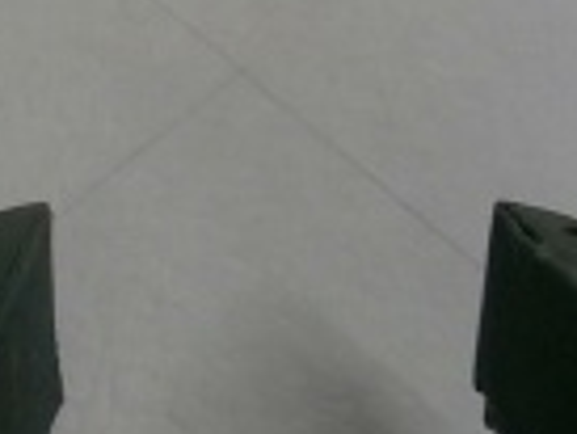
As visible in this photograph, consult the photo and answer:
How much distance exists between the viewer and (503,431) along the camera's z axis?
9.8 cm

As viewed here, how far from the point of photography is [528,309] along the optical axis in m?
0.091

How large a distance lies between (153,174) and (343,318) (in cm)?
3.7

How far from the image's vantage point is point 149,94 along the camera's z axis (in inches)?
5.93

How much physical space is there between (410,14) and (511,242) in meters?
0.080

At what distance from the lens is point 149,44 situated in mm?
156

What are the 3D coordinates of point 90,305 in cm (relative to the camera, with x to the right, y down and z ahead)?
(-2.9, 1.3, 13.2)

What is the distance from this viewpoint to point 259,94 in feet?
0.502

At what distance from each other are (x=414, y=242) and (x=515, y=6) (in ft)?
0.172

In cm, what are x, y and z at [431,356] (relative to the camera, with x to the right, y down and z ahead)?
(2.0, 2.0, 13.5)

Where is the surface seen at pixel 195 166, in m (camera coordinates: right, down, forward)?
(-0.015, -0.008, 0.145)

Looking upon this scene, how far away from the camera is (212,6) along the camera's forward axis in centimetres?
16.1

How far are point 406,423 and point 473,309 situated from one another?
21 mm

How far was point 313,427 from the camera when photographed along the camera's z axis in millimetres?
128

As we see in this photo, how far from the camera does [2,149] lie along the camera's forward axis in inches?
5.62

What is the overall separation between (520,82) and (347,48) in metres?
0.030

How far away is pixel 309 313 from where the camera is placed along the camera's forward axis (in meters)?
0.136

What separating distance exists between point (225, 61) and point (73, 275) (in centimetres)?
4.6
